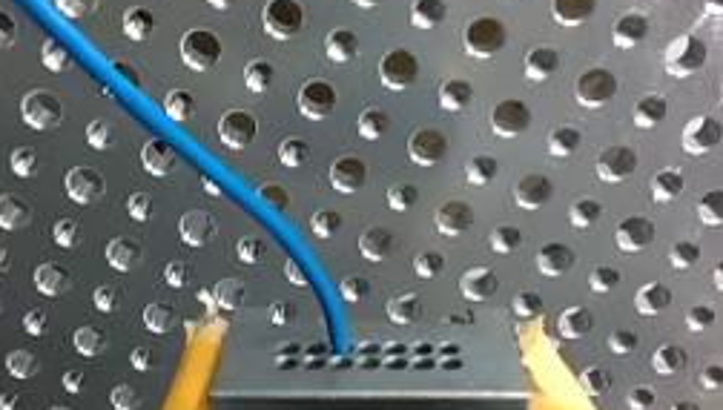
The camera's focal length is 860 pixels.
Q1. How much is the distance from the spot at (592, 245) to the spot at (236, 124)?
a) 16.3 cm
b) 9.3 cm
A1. b

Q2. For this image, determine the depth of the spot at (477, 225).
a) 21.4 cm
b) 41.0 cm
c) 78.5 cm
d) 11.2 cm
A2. a

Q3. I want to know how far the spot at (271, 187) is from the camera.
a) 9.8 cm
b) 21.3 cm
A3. b

